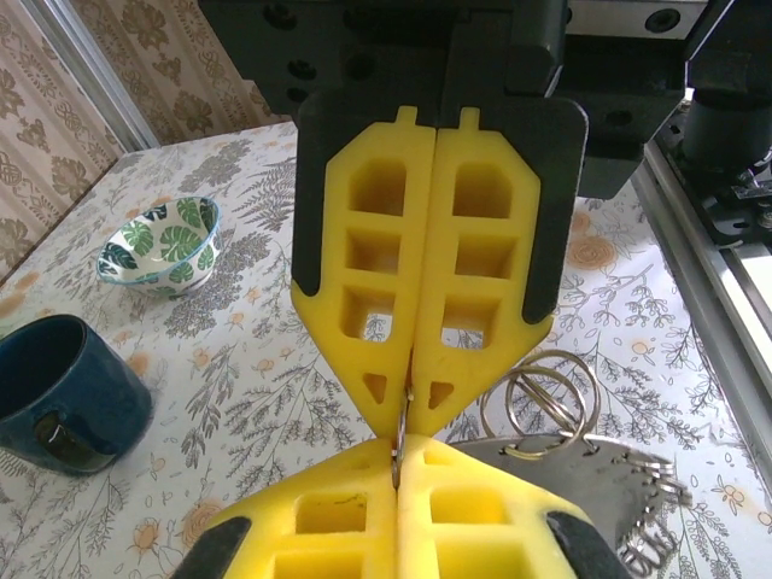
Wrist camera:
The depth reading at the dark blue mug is 29.4 cm.
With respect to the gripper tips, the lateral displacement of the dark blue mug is 20.2 cm to the left.
